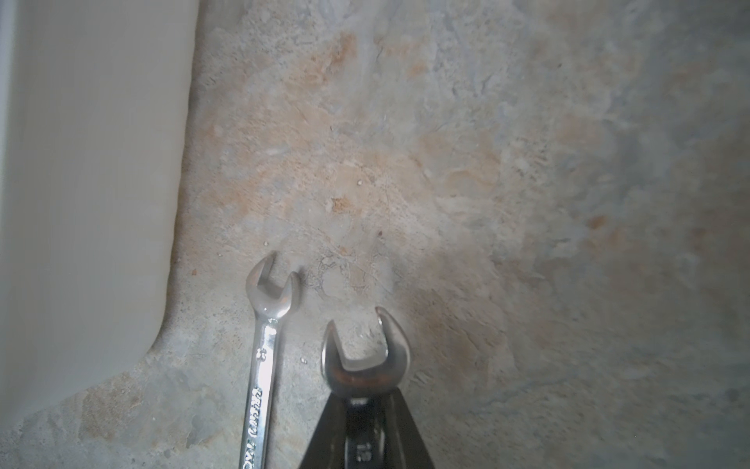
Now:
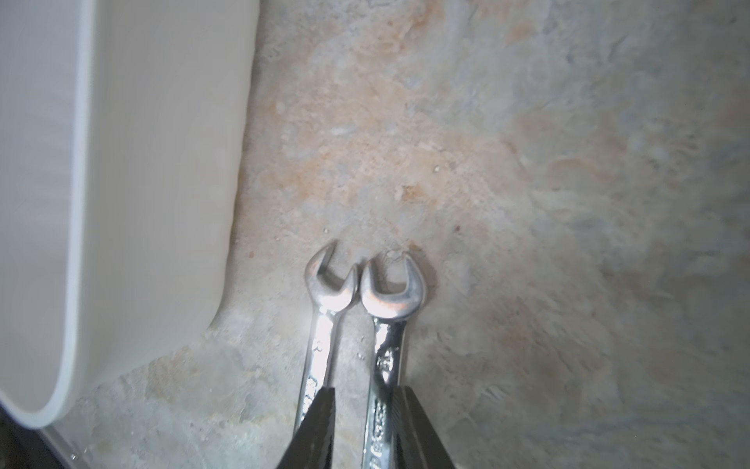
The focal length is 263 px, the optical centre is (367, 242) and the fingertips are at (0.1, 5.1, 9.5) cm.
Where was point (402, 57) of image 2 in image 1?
[325, 87]
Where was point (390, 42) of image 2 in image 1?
[314, 74]
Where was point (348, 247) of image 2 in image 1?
[287, 257]
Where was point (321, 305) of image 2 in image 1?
[263, 314]
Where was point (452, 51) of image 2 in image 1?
[366, 83]
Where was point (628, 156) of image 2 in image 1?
[502, 167]
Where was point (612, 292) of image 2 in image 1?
[502, 278]
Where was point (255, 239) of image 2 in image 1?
[197, 256]
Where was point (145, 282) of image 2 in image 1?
[76, 302]
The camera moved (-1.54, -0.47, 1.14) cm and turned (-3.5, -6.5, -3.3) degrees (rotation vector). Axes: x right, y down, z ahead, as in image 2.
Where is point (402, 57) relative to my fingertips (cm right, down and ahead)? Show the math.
Same point in image 1: (325, 87)
Lens distortion: small
Corrected for the turn = (325, 87) rotated by (3.5, 6.5, 3.3) degrees = (364, 65)
Shift in x = 364 - 402 = -38 px
Pixels from centre = 364 - 367 = -3 px
Depth = (focal length * move right - pixels from centre * move ahead) / shift = (263 * (-1.54) - (-3) * 1.14) / (-38) = (-405.02 - (-3.42)) / (-38) = -401.6 / (-38) = 10.6 cm
Right of the camera ≈ 1.4 cm
Down from the camera ≈ -7.0 cm
Offset = (right, down, depth) - fingertips = (1.4, -7.0, 10.6) - (0.1, 5.1, 9.5) = (1.3, -12.1, 1.1) cm
Would closing now pinch that exact spot? no
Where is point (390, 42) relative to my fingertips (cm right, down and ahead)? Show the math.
Same point in image 1: (314, 74)
Lens distortion: small
Corrected for the turn = (314, 74) rotated by (3.5, 6.5, 3.3) degrees = (353, 51)
Shift in x = 353 - 390 = -37 px
Pixels from centre = 353 - 367 = -14 px
Depth = (focal length * move right - pixels from centre * move ahead) / shift = (263 * (-1.54) - (-14) * 1.14) / (-37) = (-405.02 - (-15.96)) / (-37) = -389.06 / (-37) = 10.5 cm
Right of the camera ≈ 0.9 cm
Down from the camera ≈ -7.4 cm
Offset = (right, down, depth) - fingertips = (0.9, -7.4, 10.5) - (0.1, 5.1, 9.5) = (0.8, -12.5, 1.0) cm
Would closing now pinch that exact spot? no
